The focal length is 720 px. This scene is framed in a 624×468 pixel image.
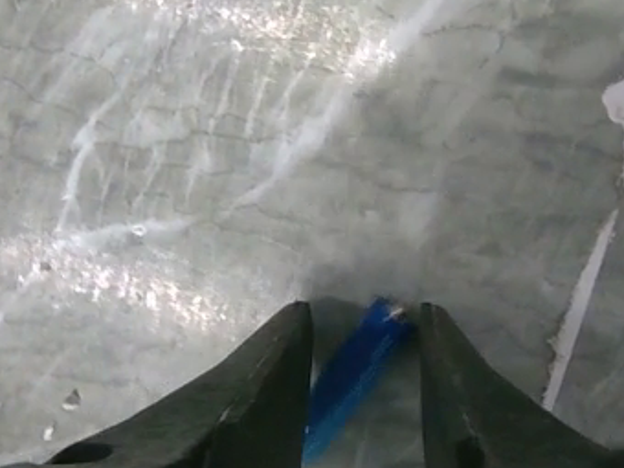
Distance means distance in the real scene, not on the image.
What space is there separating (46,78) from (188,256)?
4.6cm

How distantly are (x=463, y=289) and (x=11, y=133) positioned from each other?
0.100m

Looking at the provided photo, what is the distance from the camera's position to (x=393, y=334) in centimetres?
15.0

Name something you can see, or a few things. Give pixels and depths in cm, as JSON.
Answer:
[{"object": "small blue battery", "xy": [347, 369], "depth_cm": 15.2}]

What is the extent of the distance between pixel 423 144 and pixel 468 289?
0.031 meters

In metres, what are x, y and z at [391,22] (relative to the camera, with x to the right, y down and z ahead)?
(0.016, -0.041, 0.140)

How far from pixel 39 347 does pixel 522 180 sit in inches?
4.36

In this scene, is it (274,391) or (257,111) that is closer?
(274,391)

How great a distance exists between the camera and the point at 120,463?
7.1cm

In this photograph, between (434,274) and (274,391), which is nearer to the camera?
(274,391)

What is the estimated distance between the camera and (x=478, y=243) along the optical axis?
145 millimetres

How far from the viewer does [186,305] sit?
158mm

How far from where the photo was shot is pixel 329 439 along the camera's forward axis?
15.7 cm

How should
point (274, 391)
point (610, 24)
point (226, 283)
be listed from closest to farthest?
1. point (274, 391)
2. point (610, 24)
3. point (226, 283)

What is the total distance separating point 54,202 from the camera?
0.522 feet

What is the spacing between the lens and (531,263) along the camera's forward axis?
0.144 m

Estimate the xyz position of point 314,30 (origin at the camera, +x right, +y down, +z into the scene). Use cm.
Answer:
(0.1, -4.0, 14.3)

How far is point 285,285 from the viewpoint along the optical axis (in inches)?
6.05
